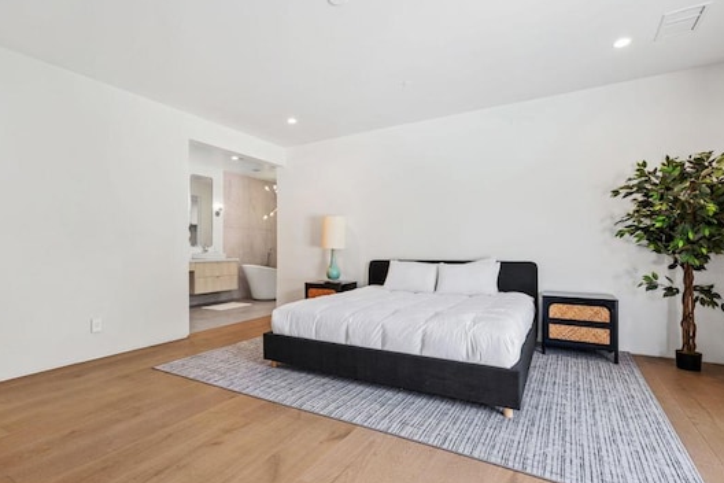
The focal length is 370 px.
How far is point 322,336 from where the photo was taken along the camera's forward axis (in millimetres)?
2887

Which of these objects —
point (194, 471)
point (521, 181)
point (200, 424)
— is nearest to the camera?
point (194, 471)

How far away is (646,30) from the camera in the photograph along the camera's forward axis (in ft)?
9.65

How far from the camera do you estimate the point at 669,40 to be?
10.2 feet

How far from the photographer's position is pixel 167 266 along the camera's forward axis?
4009 millimetres

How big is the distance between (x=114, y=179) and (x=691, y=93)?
18.1 ft

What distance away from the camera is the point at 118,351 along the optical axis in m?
3.48

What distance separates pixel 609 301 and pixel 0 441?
4.50m

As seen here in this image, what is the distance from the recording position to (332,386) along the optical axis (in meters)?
2.76

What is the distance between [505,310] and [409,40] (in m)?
2.21

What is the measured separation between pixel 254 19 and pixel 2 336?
311 centimetres

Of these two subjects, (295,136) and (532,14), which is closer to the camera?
(532,14)

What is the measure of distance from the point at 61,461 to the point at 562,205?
452cm

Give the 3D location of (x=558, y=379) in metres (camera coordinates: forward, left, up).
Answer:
(2.99, -1.54, -1.09)

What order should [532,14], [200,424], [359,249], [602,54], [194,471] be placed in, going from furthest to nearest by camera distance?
1. [359,249]
2. [602,54]
3. [532,14]
4. [200,424]
5. [194,471]

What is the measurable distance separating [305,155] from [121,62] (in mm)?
2859

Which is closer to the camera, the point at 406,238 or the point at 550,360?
the point at 550,360

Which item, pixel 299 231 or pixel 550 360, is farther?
pixel 299 231

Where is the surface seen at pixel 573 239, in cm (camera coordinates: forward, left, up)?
(398, -218, 1)

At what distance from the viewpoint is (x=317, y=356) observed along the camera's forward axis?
113 inches

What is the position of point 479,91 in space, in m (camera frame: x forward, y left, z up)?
(3.91, -1.18, 1.53)

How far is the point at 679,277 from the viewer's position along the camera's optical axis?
362cm

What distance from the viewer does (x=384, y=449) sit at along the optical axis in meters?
1.91
